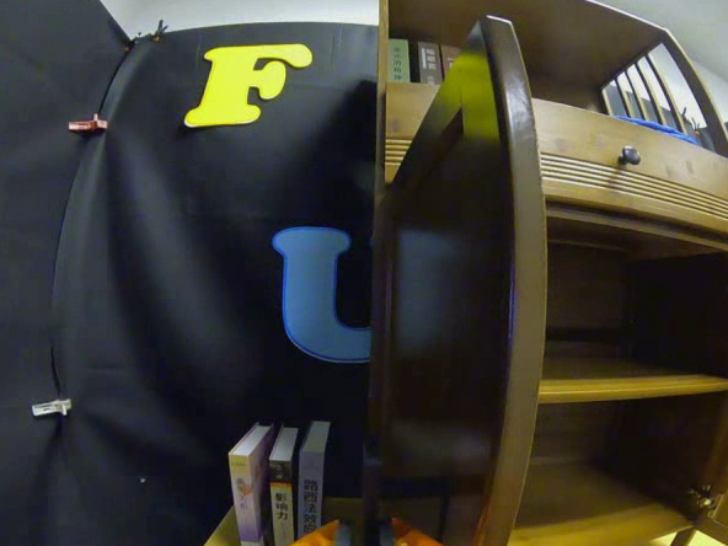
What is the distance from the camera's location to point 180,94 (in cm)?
81.5

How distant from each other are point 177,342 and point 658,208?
0.884 meters

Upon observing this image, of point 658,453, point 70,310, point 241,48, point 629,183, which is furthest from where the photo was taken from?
point 241,48

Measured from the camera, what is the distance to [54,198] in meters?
0.628

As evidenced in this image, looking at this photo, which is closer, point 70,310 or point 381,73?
point 381,73

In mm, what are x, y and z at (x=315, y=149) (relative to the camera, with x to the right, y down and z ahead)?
(-106, -318, 842)

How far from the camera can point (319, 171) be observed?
0.834 m

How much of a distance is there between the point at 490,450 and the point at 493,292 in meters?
0.054

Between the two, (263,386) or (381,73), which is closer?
(381,73)

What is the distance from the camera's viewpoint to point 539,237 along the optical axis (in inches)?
4.05

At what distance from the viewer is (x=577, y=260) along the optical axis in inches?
29.71

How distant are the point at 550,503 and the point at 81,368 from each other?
0.999 meters

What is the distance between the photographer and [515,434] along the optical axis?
9.7 cm

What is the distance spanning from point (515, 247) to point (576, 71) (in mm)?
1018

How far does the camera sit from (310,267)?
80.7 cm

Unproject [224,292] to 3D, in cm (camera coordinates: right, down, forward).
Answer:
(-29.1, 3.8, 78.5)

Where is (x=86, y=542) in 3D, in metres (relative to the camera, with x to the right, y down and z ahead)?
(-0.668, 0.678, 0.533)

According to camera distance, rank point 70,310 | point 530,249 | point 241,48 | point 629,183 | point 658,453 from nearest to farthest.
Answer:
point 530,249 < point 629,183 < point 658,453 < point 70,310 < point 241,48

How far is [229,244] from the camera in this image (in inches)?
31.35

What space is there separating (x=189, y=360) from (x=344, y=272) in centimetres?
39.4

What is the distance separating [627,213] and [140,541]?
4.060 ft

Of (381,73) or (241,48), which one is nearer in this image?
(381,73)

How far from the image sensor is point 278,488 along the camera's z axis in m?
0.463
